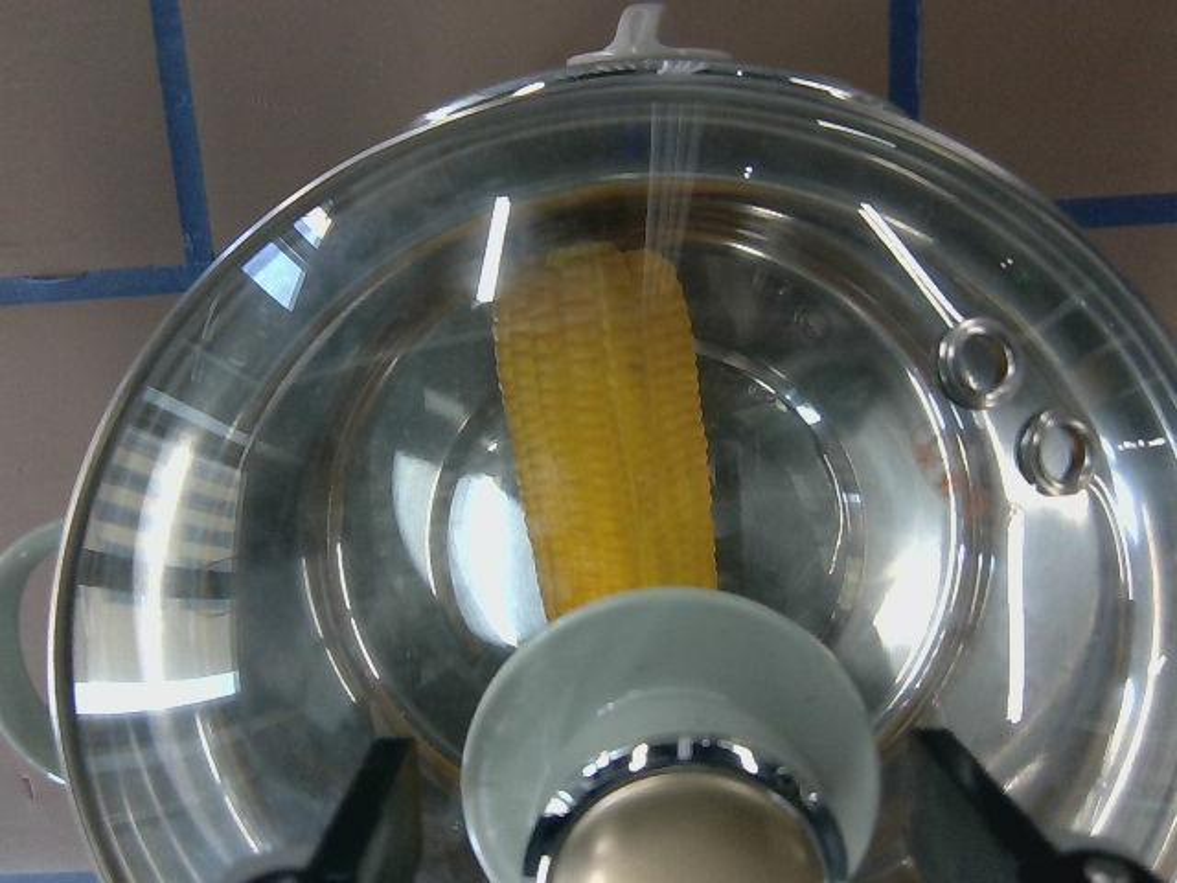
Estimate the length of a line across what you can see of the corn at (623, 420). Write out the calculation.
Physical span ≈ 4.8 cm
Opposite edges: (513, 442), (699, 406)
Span in pixels = √((699 − 513)² + (442 − 406)²) = 189 px
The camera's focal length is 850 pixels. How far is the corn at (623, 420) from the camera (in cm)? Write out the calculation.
Depth = focal length × physical span / span in pixels = 850 × 4.8 / 189 = 21.6 cm
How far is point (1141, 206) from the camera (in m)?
0.28
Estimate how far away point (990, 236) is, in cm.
16.5
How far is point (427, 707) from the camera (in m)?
0.26
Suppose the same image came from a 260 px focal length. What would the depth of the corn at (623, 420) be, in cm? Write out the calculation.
Depth = focal length × physical span / span in pixels = 260 × 4.8 / 189 = 6.6 cm
